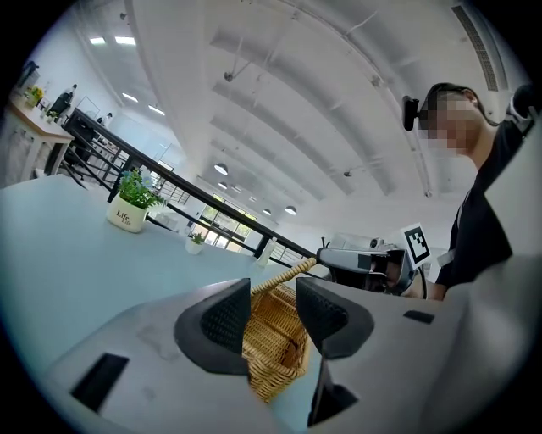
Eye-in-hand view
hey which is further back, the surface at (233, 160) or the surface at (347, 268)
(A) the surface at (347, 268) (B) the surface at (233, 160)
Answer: B
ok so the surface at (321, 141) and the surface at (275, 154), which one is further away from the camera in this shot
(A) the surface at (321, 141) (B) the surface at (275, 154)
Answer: B
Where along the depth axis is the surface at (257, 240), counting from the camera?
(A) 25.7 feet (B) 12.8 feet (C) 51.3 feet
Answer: A
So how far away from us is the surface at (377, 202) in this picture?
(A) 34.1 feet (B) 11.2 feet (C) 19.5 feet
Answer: B
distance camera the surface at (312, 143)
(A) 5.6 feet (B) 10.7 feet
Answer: B
